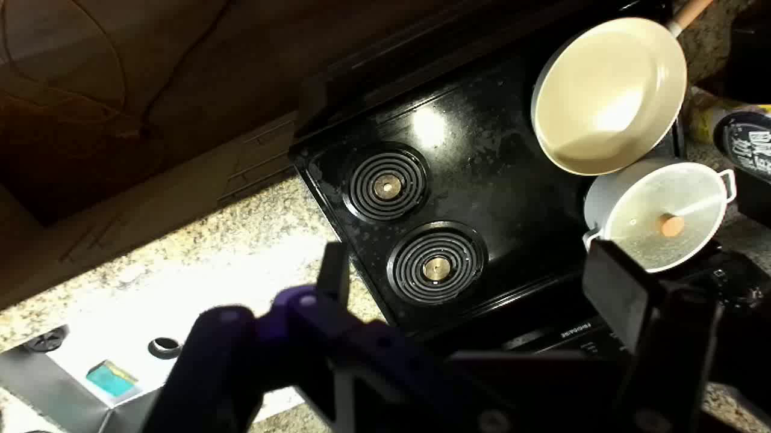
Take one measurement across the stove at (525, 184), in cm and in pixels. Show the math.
Actual span ≈ 60.5 cm
Opposite edges: (470, 60), (591, 330)
Apparent span = √((591 − 470)² + (330 − 60)²) = 296 px
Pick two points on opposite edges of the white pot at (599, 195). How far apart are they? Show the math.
Actual span ≈ 26.4 cm
Opposite edges: (585, 199), (718, 227)
Apparent span = √((718 − 585)² + (227 − 199)²) = 136 px
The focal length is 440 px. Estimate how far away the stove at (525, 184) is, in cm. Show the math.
Distance from the camera = focal length × actual span ÷ apparent span = 440 × 60.5 ÷ 296 = 89.9 cm
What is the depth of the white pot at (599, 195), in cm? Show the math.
Distance from the camera = focal length × actual span ÷ apparent span = 440 × 26.4 ÷ 136 = 85.4 cm
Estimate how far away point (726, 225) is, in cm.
104.0
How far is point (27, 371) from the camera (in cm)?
115.7
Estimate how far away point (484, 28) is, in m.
0.92
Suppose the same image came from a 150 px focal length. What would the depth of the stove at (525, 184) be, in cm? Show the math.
Distance from the camera = focal length × actual span ÷ apparent span = 150 × 60.5 ÷ 296 = 30.7 cm
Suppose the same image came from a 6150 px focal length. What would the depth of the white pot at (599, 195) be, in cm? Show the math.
Distance from the camera = focal length × actual span ÷ apparent span = 6150 × 26.4 ÷ 136 = 1193.8 cm
